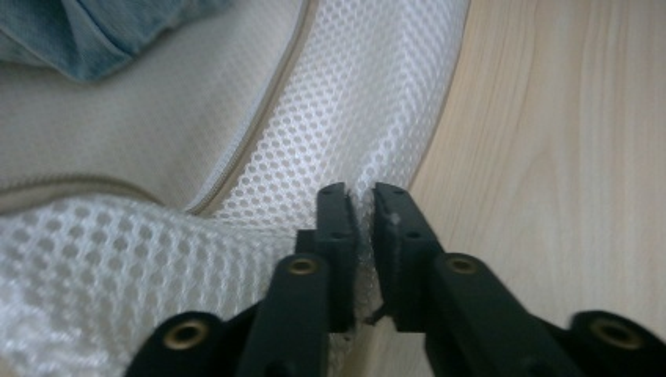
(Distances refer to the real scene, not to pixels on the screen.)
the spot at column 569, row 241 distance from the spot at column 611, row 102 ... 6.4 cm
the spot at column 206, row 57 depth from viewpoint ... 13.2 cm
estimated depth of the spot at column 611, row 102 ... 13.6 cm
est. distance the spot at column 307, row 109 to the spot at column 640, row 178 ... 12.5 cm
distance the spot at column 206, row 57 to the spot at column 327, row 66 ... 4.8 cm
